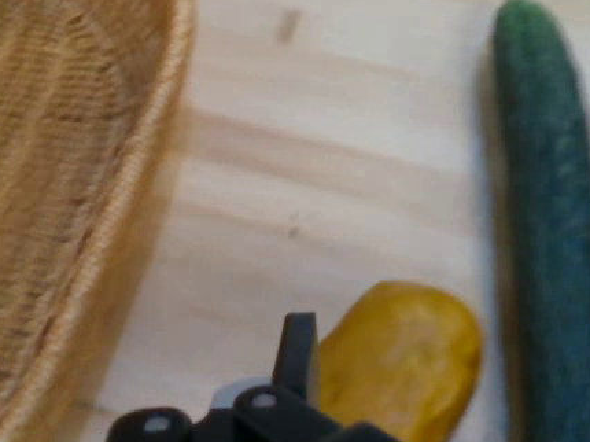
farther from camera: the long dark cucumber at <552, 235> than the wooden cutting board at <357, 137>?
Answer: nope
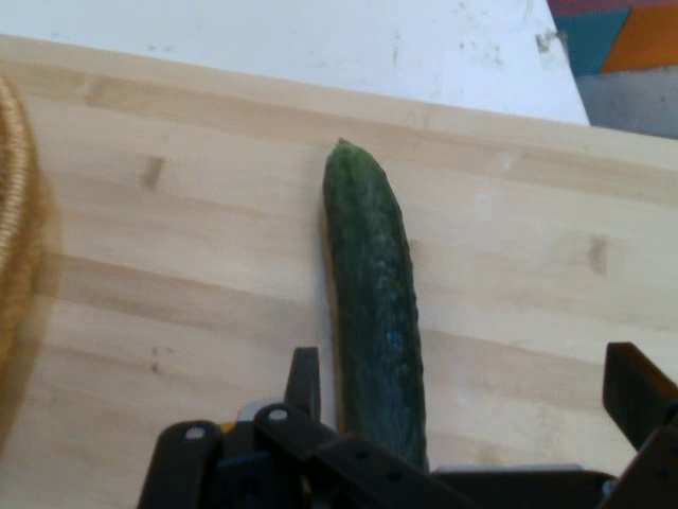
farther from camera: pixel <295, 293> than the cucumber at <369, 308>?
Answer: yep
